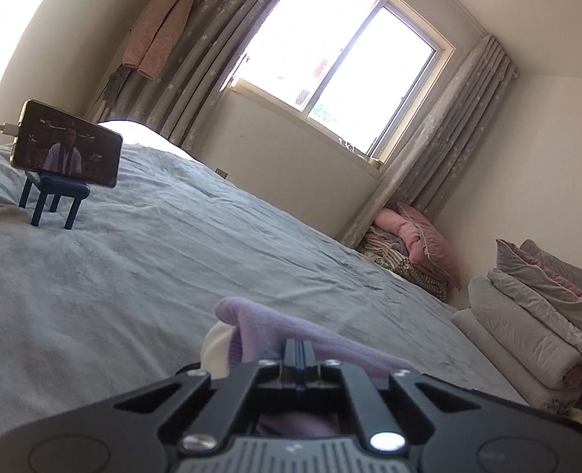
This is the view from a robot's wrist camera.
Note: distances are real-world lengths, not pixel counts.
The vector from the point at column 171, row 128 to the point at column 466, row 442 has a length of 211 cm.
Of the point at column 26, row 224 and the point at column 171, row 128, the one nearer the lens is the point at column 26, row 224.
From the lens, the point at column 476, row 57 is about 208 cm away.
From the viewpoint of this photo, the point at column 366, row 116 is 242 cm away.
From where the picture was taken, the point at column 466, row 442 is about 5 cm away.
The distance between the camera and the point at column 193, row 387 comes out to 8 cm.
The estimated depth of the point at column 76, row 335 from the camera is 19 cm.
